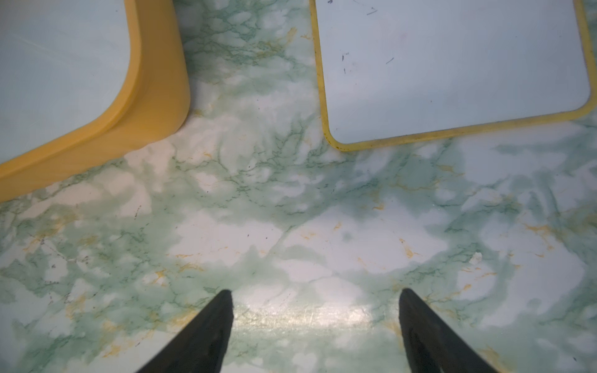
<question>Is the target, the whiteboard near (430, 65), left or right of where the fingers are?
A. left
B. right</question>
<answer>B. right</answer>
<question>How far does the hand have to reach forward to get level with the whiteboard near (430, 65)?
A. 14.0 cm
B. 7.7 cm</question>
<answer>A. 14.0 cm</answer>
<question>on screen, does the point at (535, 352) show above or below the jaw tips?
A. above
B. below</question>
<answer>B. below</answer>
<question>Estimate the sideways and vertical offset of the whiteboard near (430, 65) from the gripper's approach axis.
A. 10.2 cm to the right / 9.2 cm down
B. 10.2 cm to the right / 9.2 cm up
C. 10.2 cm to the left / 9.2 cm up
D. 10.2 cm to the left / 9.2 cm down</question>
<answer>B. 10.2 cm to the right / 9.2 cm up</answer>
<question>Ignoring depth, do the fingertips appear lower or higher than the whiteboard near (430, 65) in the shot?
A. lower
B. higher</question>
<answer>A. lower</answer>
